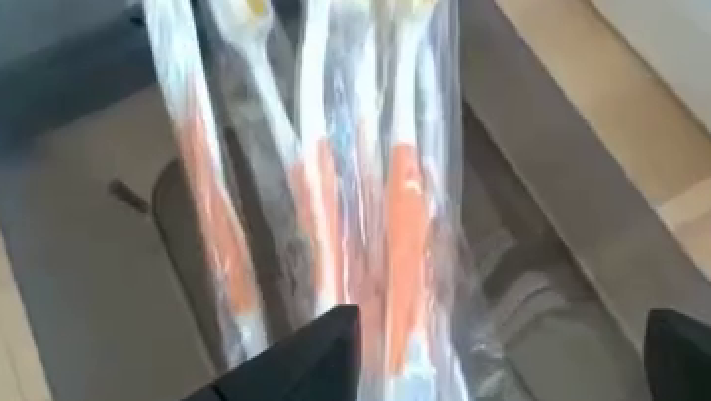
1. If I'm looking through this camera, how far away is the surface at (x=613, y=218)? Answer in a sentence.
It's 0.213 m away.
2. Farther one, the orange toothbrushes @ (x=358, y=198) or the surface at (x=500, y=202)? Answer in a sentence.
The surface at (x=500, y=202) is the farther one.
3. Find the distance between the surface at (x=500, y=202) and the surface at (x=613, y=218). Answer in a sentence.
It's about 0.040 m.
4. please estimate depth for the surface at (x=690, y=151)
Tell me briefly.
Approximately 0.218 m.
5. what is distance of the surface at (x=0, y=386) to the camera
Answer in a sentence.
The depth is 0.227 m.
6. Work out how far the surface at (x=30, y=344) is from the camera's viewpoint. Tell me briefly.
Around 0.231 m.
